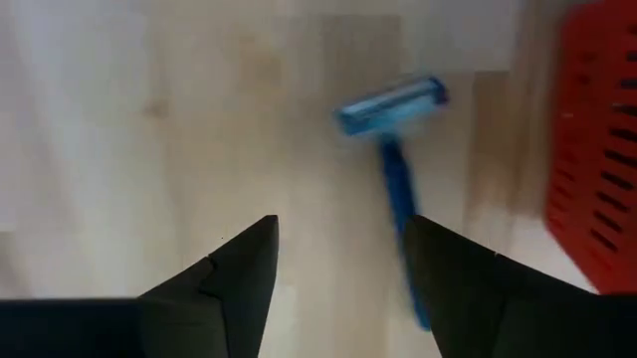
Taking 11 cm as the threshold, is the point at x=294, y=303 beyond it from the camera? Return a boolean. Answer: True
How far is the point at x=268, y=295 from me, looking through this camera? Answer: 9.1 cm.
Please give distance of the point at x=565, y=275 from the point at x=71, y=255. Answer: 22.7 cm.
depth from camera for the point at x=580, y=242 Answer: 11.6 cm.
